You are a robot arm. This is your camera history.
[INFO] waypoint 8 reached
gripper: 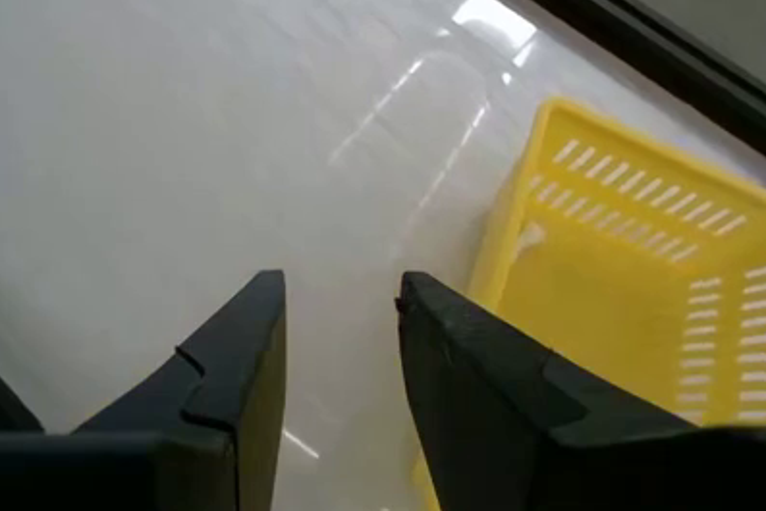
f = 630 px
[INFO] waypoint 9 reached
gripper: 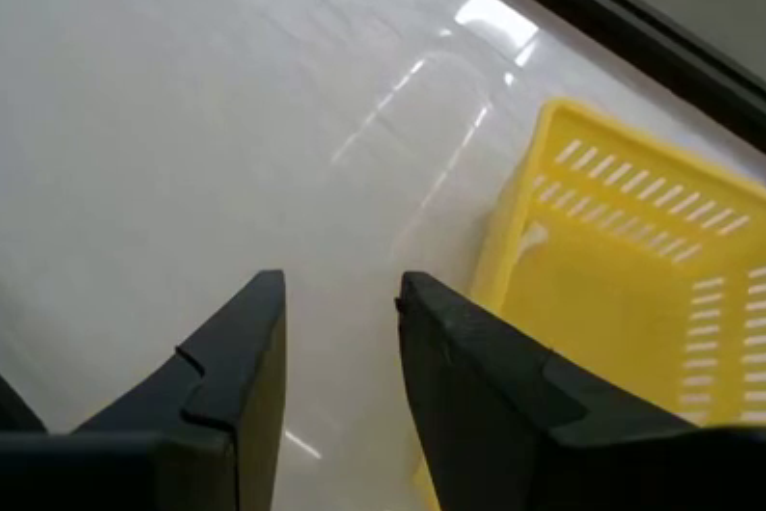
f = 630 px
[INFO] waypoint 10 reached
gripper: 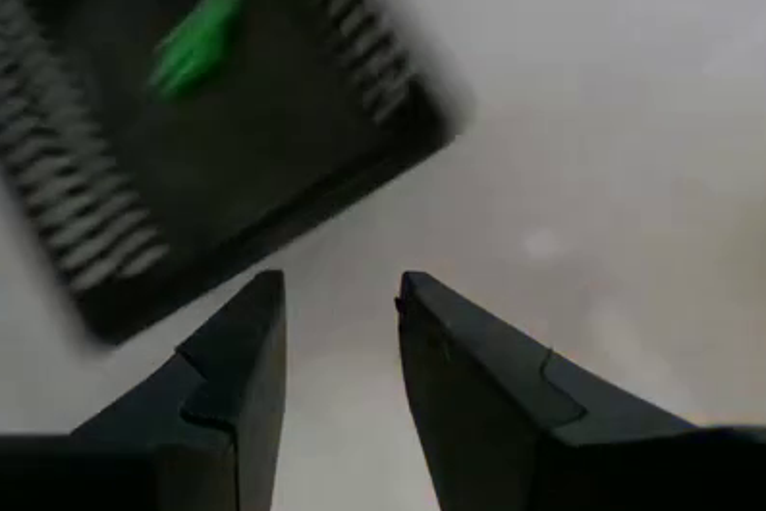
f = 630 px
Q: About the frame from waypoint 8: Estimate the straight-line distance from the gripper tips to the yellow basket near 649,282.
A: The separation between the fingertips and the yellow basket near 649,282 measures 20.9 cm.
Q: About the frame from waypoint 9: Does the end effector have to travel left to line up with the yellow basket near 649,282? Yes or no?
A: No
